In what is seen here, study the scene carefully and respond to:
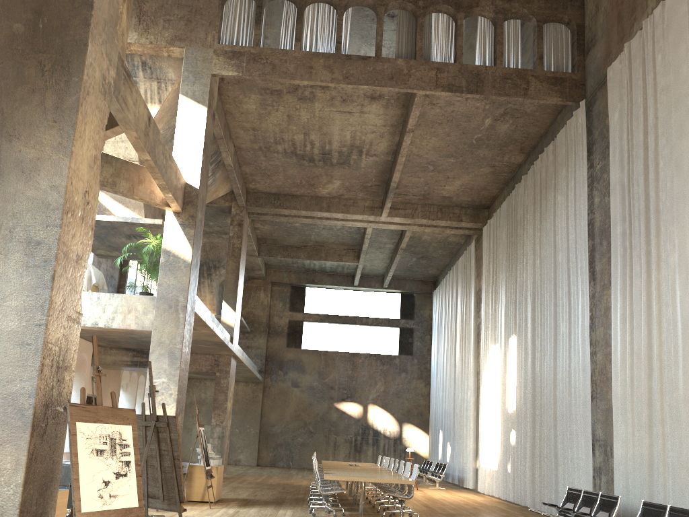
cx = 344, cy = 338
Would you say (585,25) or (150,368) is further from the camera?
(585,25)

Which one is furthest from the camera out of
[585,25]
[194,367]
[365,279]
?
[365,279]

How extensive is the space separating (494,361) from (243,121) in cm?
975

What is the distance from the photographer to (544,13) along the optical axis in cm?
1299

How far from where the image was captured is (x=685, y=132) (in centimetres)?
866

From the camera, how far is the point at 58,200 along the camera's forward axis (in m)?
4.69

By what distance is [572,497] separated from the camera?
32.6 ft

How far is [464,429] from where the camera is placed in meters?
20.4

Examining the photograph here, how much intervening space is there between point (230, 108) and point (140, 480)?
39.7 ft

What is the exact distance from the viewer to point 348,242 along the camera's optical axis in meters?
24.2

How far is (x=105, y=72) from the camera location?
17.5 ft

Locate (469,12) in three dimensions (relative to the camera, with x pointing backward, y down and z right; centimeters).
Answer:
(-1304, -719, 277)

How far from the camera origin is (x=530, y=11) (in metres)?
13.0

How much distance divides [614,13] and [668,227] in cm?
540

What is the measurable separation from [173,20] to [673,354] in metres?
11.6

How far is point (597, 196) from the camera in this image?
11.8m

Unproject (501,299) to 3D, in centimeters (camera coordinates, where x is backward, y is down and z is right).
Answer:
(-1727, -115, 459)

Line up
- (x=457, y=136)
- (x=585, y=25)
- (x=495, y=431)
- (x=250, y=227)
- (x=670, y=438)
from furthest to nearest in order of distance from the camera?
1. (x=250, y=227)
2. (x=495, y=431)
3. (x=457, y=136)
4. (x=585, y=25)
5. (x=670, y=438)

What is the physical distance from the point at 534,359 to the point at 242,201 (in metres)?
10.5

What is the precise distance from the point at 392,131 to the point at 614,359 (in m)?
8.39

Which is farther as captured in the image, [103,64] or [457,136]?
[457,136]

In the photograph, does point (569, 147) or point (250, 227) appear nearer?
point (569, 147)

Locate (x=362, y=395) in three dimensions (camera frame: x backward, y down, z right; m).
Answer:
(-28.18, 2.72, 0.85)
